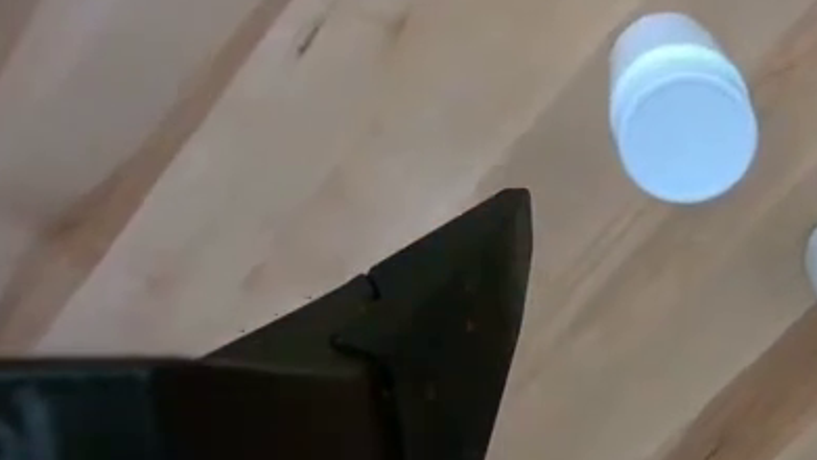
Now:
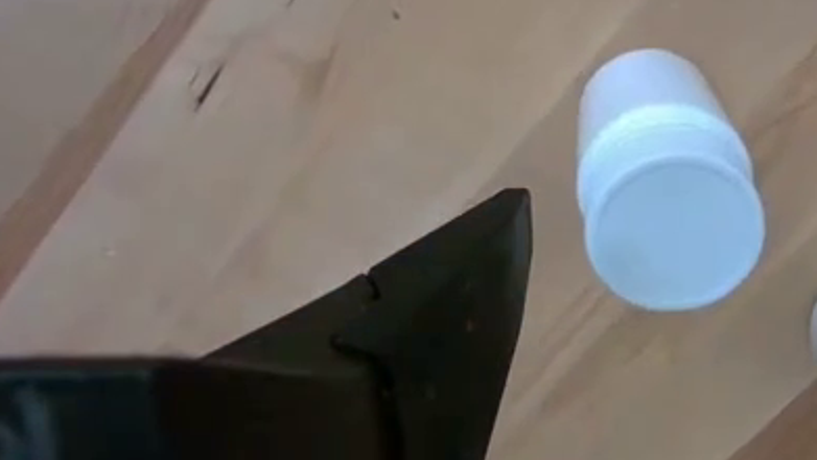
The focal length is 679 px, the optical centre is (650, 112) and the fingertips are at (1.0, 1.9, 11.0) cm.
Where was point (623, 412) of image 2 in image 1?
[641, 333]
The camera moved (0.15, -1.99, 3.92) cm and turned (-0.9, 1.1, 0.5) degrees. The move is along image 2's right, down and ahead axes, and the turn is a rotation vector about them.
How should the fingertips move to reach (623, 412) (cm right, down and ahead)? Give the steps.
Match in image 1: (641, 333)
Lens distortion: small
Corrected for the turn = (641, 333) rotated by (0.9, -1.1, -0.5) degrees = (630, 321)
Parallax in y = 321 - 412 = -91 px
Pixels from centre = 321 - 112 = 209 px
Depth = (focal length * move down - pixels from centre * move ahead) / parallax = (679 * (-1.99) - 209 * 3.92) / (-91) = (-1351.21 - 819.28) / (-91) = -2170.49 / (-91) = 23.9 cm
Right of the camera = (x - centre x) * depth / focal length = (623 - 650) * 23.9 / 679 = -1.0 cm
Down from the camera = (y - centre y) * depth / focal length = (412 - 112) * 23.9 / 679 = 10.6 cm
Offset = (right, down, depth) - fingertips = (-1.0, 10.6, 23.9) - (1.0, 1.9, 11.0) = (-2.0, 8.7, 12.9) cm
Would the fingertips close on that exact spot? no
